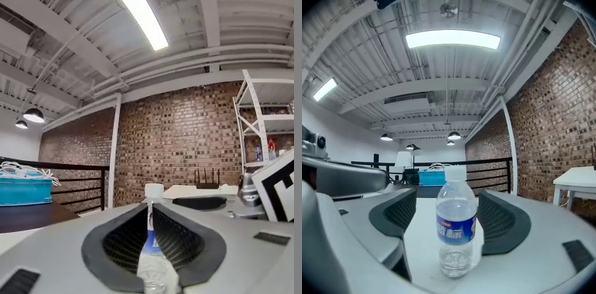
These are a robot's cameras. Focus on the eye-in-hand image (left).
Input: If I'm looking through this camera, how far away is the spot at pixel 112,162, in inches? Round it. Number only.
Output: 80
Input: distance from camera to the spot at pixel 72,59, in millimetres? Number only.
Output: 1646
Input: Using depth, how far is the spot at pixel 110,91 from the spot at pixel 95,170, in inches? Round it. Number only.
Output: 71
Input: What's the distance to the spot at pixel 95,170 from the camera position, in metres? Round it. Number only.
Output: 2.31
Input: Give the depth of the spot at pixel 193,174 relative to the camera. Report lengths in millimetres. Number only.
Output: 1587
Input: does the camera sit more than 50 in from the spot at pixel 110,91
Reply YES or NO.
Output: YES
